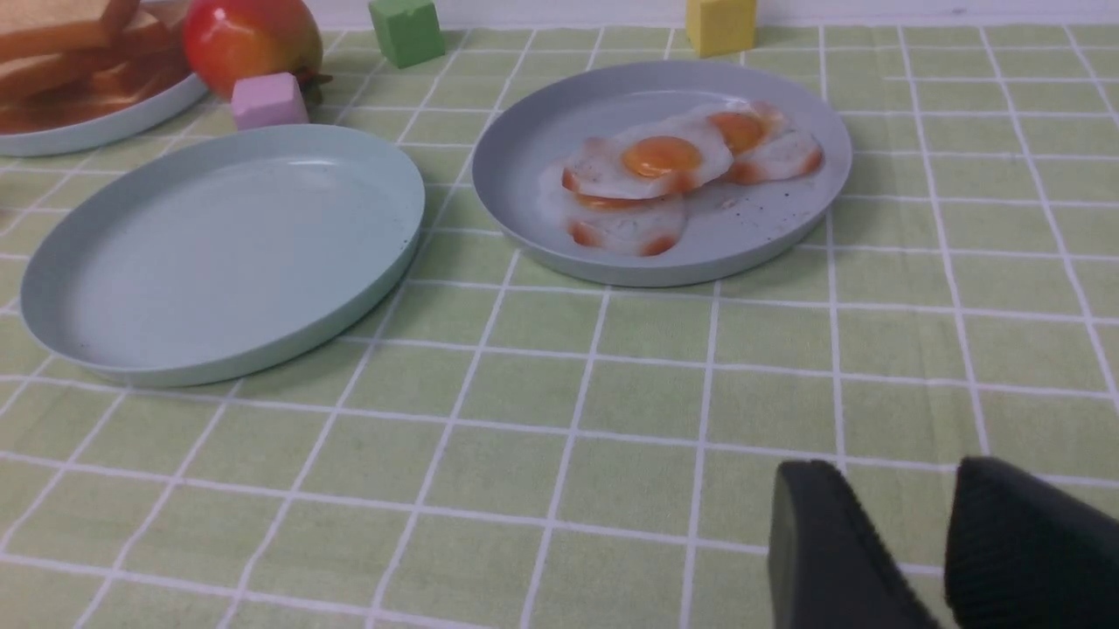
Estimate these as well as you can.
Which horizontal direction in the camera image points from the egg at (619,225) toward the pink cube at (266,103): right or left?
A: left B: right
A
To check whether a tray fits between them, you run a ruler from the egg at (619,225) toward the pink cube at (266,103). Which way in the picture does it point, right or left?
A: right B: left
B
